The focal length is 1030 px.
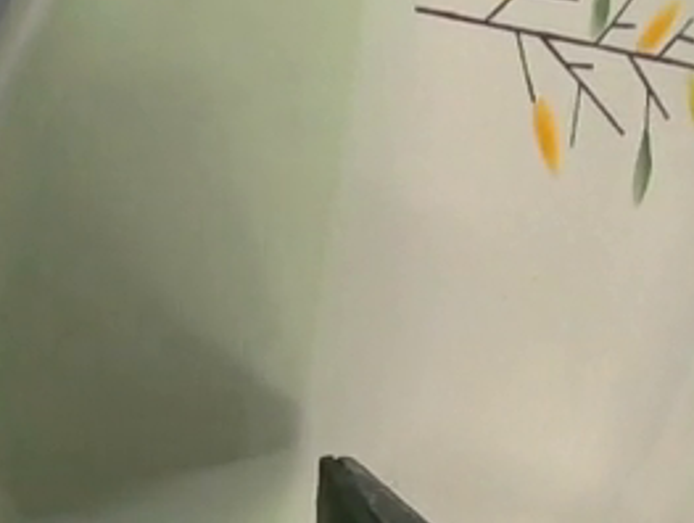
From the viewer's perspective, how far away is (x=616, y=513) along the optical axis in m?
0.22

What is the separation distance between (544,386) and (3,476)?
10.6 centimetres

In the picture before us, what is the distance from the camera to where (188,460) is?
14.0cm

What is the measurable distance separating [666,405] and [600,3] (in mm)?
89

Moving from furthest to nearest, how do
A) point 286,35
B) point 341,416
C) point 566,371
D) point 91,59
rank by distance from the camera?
point 566,371 → point 341,416 → point 286,35 → point 91,59

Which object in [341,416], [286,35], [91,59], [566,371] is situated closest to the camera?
[91,59]

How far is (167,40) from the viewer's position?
0.402ft

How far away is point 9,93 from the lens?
10.8 cm

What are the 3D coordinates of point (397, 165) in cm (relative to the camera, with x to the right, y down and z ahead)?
(0.7, -1.4, 15.6)

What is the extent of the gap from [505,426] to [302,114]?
0.248 ft

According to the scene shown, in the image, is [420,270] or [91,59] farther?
[420,270]

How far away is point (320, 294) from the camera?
15.0 centimetres

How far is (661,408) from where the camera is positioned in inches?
8.71

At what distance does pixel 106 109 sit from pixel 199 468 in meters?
0.05

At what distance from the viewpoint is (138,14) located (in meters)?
0.12

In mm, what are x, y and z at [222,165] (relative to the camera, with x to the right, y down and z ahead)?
(-16, -12, 133)

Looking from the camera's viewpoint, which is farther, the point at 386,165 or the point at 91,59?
the point at 386,165

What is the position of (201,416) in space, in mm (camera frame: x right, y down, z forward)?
(-20, 21, 140)

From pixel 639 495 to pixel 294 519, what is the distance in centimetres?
9.5

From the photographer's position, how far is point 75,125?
11.5 cm

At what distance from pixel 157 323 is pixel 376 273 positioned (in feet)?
0.13

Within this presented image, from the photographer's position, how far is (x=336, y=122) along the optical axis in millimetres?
146

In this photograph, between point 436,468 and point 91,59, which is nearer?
point 91,59
